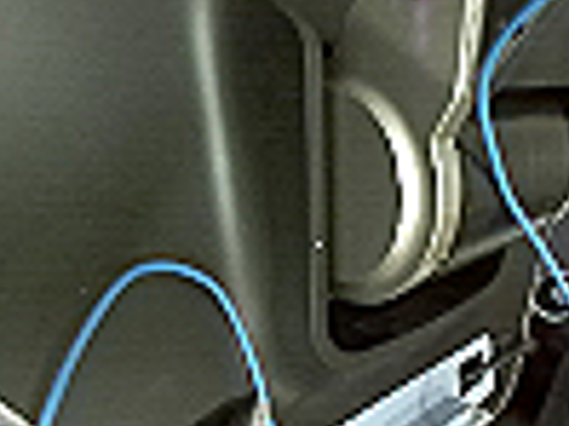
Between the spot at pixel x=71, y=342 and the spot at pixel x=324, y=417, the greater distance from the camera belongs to the spot at pixel x=324, y=417.
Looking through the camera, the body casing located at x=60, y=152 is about 21.7 centimetres away.
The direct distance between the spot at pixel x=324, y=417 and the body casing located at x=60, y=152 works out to 21.2 centimetres.
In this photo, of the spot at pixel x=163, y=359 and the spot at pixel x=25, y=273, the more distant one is the spot at pixel x=163, y=359.
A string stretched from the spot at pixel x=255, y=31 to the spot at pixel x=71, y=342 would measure 16.2 centimetres.
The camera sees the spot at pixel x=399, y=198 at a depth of 22.9 centimetres.
